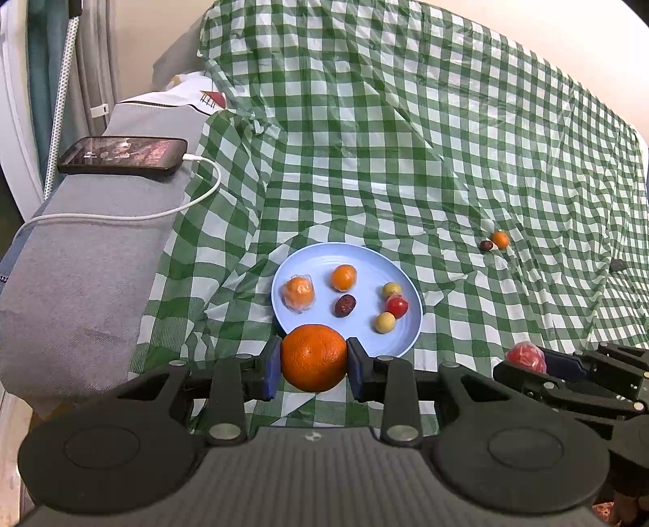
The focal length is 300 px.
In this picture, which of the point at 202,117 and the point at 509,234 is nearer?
the point at 202,117

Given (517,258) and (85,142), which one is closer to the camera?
(85,142)

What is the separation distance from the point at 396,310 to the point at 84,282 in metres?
0.344

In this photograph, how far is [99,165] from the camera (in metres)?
0.251

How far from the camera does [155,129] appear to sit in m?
0.349

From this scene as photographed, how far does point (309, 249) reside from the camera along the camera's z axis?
0.422m

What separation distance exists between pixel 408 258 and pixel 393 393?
424 mm

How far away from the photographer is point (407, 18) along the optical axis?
48.6cm

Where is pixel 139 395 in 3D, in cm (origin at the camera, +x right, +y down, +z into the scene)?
(-5.3, 3.8, 7.4)

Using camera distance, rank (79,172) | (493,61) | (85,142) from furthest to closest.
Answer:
(493,61), (85,142), (79,172)

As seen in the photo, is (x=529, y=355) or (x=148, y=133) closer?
(x=529, y=355)

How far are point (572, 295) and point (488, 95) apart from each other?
20.52 inches

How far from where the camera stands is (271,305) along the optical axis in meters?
0.368

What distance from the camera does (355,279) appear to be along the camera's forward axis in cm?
40.1

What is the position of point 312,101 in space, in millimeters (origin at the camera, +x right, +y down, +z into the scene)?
(-6, -355, 565)

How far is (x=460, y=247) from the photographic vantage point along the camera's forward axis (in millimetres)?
518

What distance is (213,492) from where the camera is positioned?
1.58 inches

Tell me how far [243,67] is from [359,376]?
2.173 ft

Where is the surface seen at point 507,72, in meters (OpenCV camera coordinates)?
(0.504, -0.520, 0.541)

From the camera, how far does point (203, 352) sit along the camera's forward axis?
28.1 cm

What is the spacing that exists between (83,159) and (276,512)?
14.64 inches

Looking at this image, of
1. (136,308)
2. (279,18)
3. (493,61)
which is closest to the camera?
(136,308)

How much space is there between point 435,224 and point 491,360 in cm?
28.9
